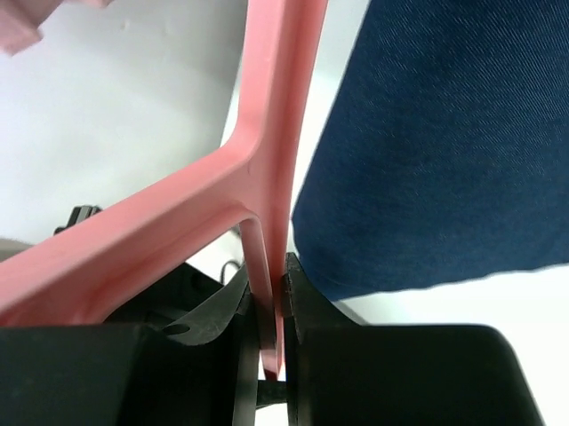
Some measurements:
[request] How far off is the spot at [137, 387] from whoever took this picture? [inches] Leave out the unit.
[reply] 1.2
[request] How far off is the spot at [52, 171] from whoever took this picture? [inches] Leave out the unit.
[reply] 19.7
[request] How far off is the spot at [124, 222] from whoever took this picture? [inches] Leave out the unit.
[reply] 2.7
